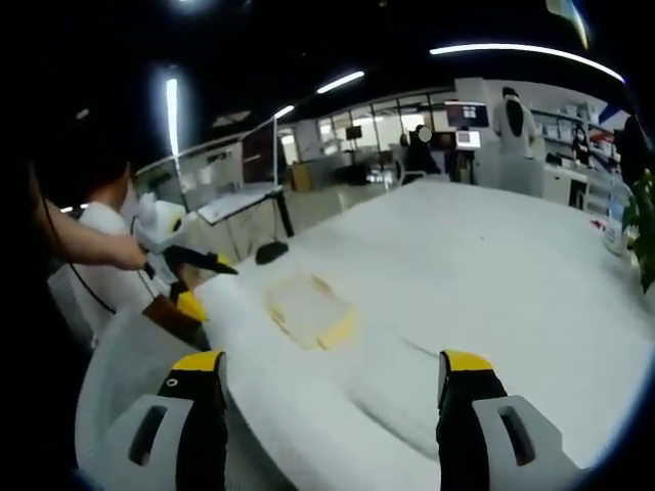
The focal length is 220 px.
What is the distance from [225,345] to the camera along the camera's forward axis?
316mm

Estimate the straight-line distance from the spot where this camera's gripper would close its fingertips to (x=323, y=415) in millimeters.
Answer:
149

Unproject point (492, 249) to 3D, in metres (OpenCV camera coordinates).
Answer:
(0.381, -0.009, 0.408)

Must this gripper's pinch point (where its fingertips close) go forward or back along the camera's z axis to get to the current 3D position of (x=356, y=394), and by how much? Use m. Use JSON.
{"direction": "forward", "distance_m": 0.088}

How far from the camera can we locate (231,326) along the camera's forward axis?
35.7cm

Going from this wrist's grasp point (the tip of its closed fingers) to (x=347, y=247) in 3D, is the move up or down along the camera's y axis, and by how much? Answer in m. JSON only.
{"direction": "up", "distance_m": 0.070}

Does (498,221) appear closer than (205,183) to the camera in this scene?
Yes

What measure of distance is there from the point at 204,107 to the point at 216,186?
2027mm

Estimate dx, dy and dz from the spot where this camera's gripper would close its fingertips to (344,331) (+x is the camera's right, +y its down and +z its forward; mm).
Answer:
(9, 63, 181)

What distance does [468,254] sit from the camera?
16.41 inches

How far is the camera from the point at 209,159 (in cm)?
436.4

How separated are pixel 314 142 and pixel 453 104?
3860mm

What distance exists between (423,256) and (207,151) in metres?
5.589

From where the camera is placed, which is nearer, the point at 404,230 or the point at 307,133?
the point at 404,230

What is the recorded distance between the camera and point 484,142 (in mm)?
2231

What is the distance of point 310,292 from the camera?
0.413 metres

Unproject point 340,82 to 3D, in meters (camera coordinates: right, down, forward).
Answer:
(0.194, -3.546, 3.483)

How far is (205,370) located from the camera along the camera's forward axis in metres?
0.076

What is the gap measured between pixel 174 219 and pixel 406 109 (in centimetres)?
548.9

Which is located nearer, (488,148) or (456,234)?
(456,234)

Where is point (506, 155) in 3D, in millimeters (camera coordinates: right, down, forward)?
(2312, -1279, 1945)

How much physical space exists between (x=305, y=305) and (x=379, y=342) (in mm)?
154

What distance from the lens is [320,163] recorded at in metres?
4.893

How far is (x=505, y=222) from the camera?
20.03 inches

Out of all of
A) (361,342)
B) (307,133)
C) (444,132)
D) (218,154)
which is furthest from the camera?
(307,133)

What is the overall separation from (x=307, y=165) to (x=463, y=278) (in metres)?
4.899

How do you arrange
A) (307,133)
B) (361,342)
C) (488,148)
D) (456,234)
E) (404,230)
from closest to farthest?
(361,342) < (456,234) < (404,230) < (488,148) < (307,133)
